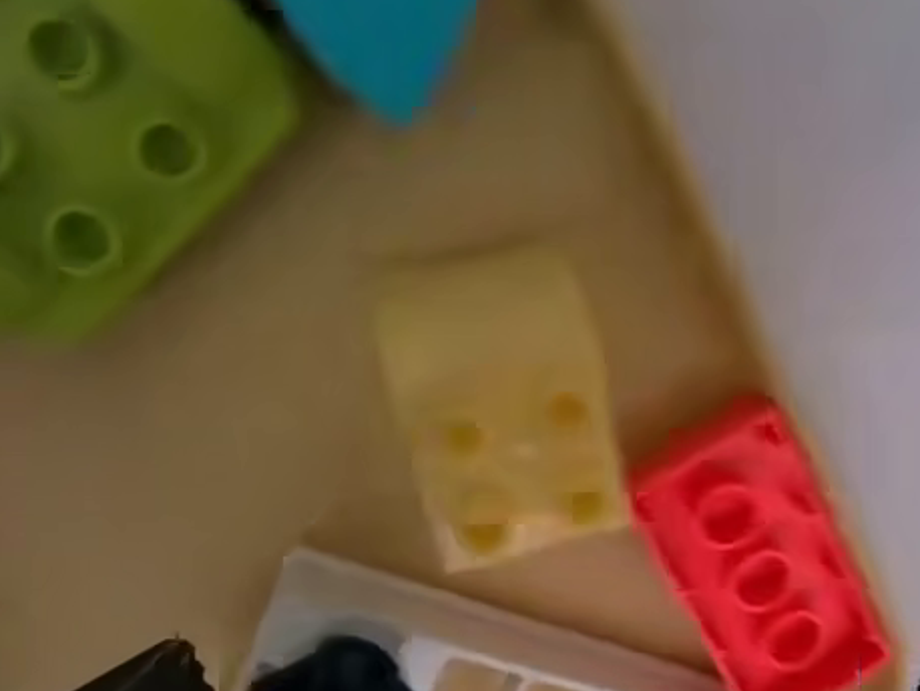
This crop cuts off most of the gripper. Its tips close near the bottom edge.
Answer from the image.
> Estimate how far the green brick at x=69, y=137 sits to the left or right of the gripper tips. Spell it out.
left six centimetres
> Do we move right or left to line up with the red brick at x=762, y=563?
right
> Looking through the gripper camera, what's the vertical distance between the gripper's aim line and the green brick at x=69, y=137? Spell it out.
up six centimetres
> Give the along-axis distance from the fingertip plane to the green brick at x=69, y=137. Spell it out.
four centimetres
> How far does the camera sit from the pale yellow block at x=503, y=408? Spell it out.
thirteen centimetres
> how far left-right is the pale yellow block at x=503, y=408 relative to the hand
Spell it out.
left one centimetre
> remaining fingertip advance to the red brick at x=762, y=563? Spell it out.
six centimetres
